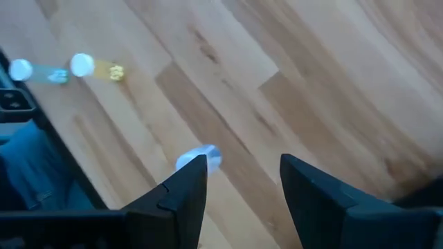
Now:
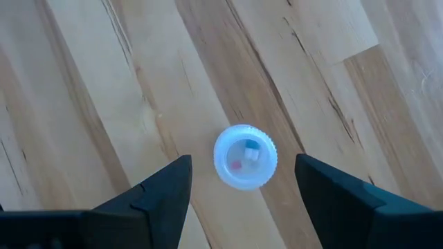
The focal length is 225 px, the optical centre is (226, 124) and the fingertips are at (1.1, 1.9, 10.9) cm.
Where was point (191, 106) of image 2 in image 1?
[179, 139]
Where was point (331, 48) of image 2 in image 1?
[248, 82]
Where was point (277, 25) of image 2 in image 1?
[212, 79]
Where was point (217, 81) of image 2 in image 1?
[189, 123]
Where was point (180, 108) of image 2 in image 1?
[173, 141]
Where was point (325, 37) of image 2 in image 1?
[243, 76]
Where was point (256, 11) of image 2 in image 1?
[198, 74]
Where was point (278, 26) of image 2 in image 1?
[213, 79]
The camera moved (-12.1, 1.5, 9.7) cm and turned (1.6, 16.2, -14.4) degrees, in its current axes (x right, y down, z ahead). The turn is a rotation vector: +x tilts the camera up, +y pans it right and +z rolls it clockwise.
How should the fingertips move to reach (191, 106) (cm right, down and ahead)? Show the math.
Match in image 1: (179, 139)
Lens distortion: small
With the camera's turn undone = (179, 139) rotated by (-1.6, -16.2, 14.4) degrees = (103, 125)
Parallax in x = 103 - 191 = -88 px
Pixels from centre = 103 - 226 = -123 px
Depth = (focal length * move right - pixels from centre * move ahead) / parallax = (225 * (-12.1) - (-123) * 9.7) / (-88) = (-2722.5 - (-1193.1)) / (-88) = -1529.4 / (-88) = 17.4 cm
Right of the camera = (x - centre x) * depth / focal length = (191 - 226) * 17.4 / 225 = -2.7 cm
Down from the camera = (y - centre y) * depth / focal length = (106 - 124) * 17.4 / 225 = -1.4 cm
Offset = (right, down, depth) - fingertips = (-2.7, -1.4, 17.4) - (1.1, 1.9, 10.9) = (-3.8, -3.3, 6.5) cm
Between the fingers? no
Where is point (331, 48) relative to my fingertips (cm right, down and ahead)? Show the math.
Match in image 1: (248, 82)
Lens distortion: small
With the camera's turn undone = (248, 82) rotated by (-1.6, -16.2, 14.4) degrees = (194, 87)
Parallax in x = 194 - 331 = -137 px
Pixels from centre = 194 - 226 = -32 px
Depth = (focal length * move right - pixels from centre * move ahead) / parallax = (225 * (-12.1) - (-32) * 9.7) / (-137) = (-2722.5 - (-310.4)) / (-137) = -2412.1 / (-137) = 17.6 cm
Right of the camera = (x - centre x) * depth / focal length = (331 - 226) * 17.6 / 225 = 8.2 cm
Down from the camera = (y - centre y) * depth / focal length = (48 - 124) * 17.6 / 225 = -5.9 cm
Offset = (right, down, depth) - fingertips = (8.2, -5.9, 17.6) - (1.1, 1.9, 10.9) = (7.1, -7.8, 6.7) cm
Between the fingers? no
